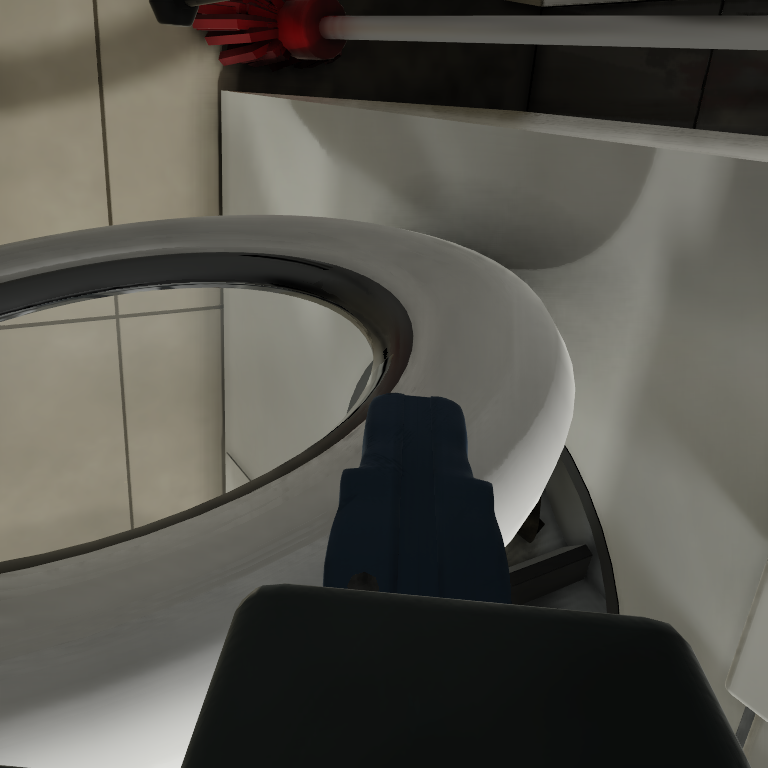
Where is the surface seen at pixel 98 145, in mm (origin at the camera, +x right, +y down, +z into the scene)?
(-299, -250, 746)

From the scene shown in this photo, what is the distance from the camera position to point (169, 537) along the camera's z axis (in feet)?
0.681

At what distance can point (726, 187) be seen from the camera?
1.014 ft

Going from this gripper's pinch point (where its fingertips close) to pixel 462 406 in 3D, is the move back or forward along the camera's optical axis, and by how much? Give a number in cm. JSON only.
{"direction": "forward", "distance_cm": 9.0}

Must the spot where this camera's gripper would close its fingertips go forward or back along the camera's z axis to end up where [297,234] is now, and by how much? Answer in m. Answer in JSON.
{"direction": "forward", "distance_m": 0.311}

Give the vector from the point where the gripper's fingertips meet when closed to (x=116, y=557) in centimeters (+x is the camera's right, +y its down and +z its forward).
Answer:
(-8.3, 3.9, 3.3)

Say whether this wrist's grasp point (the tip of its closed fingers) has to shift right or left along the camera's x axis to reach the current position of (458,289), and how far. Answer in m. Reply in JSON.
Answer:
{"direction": "right", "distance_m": 0.031}

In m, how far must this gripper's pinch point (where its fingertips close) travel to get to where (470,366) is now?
0.123

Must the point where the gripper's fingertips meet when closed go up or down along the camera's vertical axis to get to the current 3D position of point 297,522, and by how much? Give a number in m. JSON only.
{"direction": "down", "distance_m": 0.030}

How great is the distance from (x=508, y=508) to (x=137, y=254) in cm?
35.7

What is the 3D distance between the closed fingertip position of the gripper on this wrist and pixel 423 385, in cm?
11.1

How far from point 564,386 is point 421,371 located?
57mm

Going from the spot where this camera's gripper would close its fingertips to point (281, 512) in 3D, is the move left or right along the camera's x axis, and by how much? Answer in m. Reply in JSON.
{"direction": "left", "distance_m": 0.038}

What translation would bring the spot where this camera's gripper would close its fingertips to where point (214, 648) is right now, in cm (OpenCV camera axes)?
(-4.7, 5.2, 0.1)

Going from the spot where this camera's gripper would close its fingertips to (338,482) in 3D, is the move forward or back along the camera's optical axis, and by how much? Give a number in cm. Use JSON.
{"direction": "forward", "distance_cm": 5.6}

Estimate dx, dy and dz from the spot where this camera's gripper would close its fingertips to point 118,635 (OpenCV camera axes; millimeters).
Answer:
(-70, 49, 1)

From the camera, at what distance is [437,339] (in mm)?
316

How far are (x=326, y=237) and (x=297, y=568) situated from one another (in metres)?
0.316

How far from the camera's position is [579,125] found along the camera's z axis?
0.571 m

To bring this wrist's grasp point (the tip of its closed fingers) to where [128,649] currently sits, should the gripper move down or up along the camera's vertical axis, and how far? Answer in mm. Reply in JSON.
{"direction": "down", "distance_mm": 52}
